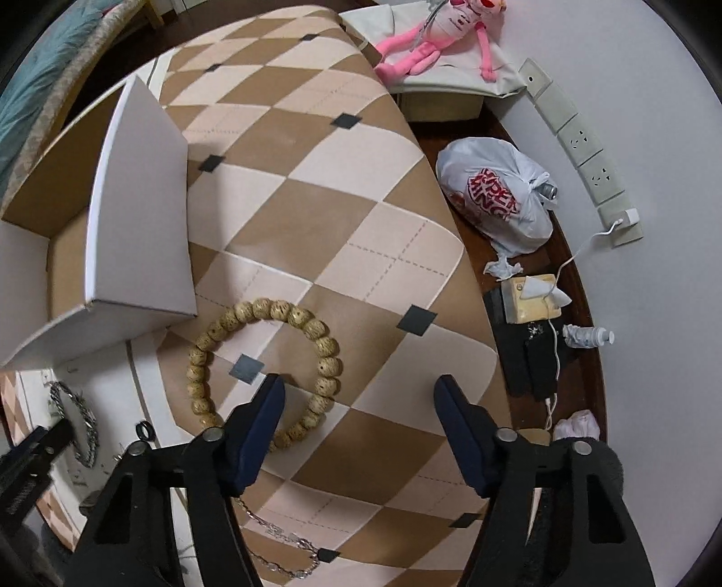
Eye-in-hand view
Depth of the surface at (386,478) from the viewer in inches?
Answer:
Depth: 4.7 inches.
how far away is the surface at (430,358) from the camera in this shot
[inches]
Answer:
That's 5.0 inches.
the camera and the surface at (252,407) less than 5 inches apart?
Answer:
yes
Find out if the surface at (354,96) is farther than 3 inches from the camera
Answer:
yes
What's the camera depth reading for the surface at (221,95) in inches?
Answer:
The depth is 5.5 inches.
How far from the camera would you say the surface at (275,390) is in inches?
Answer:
It's about 4.1 inches away.
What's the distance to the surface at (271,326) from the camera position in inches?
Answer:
Estimated at 5.0 inches.
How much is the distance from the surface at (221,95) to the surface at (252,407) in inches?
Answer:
About 8.1 inches, straight-line.
